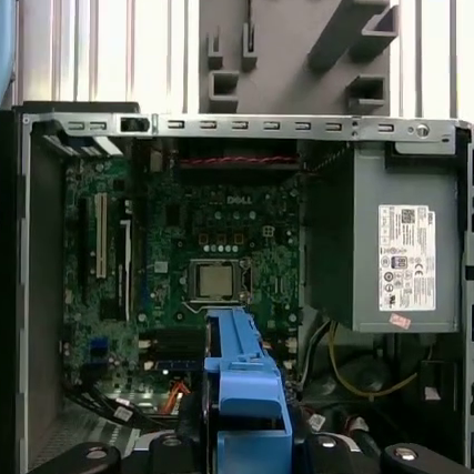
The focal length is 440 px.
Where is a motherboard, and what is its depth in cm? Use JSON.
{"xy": [163, 249], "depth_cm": 45.7}
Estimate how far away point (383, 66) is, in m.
0.477
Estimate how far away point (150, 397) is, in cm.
44.7
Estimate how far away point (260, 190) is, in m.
0.459
